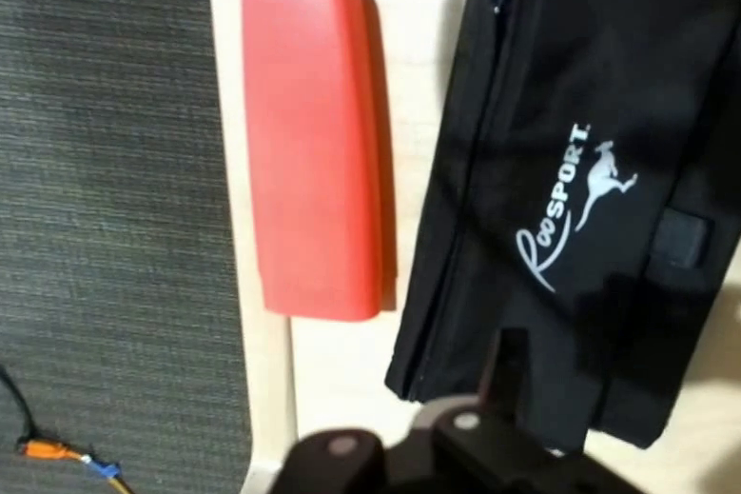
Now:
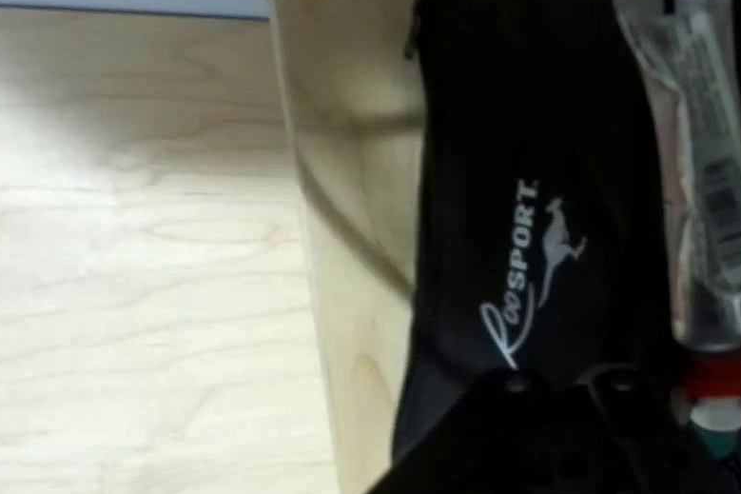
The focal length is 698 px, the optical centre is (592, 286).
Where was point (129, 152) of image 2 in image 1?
out of view
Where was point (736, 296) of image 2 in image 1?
moved
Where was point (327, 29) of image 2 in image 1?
out of view
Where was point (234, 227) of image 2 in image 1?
out of view
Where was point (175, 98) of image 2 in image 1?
out of view
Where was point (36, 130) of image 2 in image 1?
out of view
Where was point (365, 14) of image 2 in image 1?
out of view
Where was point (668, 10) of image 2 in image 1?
moved
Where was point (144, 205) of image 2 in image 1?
out of view
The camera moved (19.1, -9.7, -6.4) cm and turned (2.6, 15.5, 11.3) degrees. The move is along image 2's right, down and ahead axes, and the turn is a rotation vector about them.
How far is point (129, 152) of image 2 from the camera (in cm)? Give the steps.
Same point in image 1: out of view, so can't triangulate
Depth by eye ≈ 26.3 cm
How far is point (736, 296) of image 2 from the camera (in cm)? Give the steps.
Same point in image 1: it moved, so can't triangulate
Depth by eye ≈ 13.7 cm
